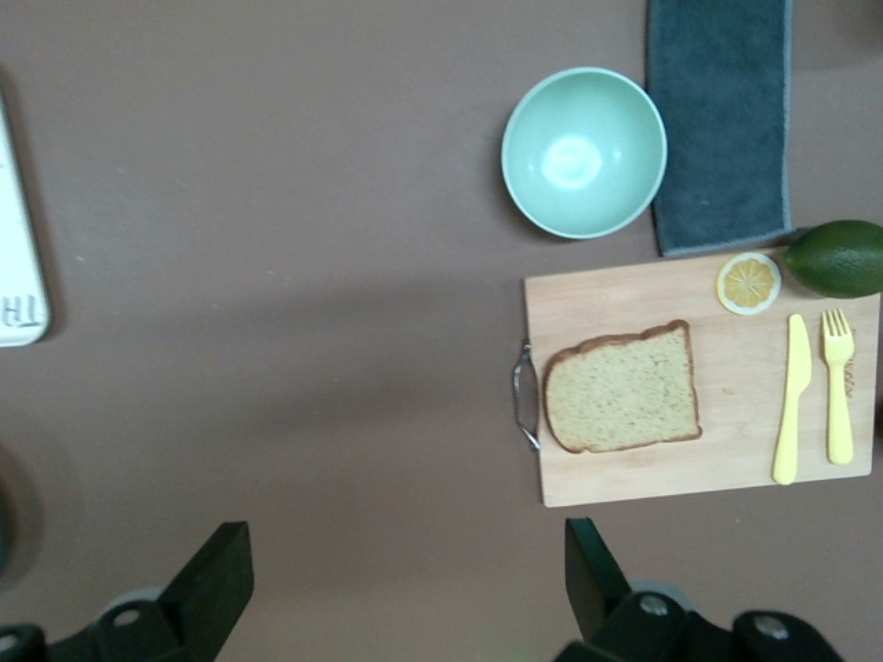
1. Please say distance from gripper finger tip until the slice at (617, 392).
Around 39.2 cm.
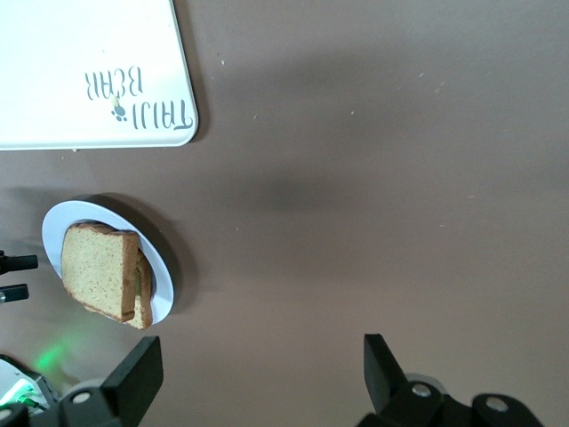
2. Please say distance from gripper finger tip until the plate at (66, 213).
Around 42.9 cm.
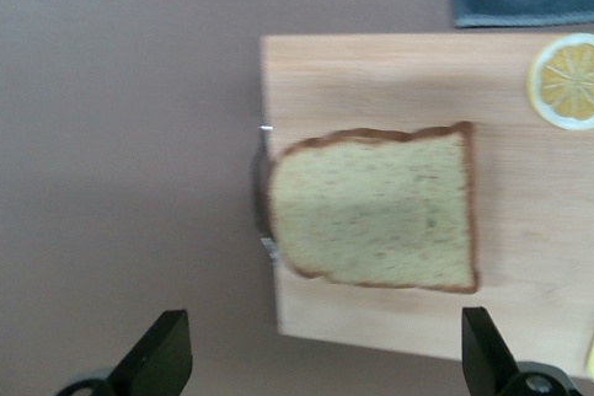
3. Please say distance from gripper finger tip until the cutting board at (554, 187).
Around 20.2 cm.
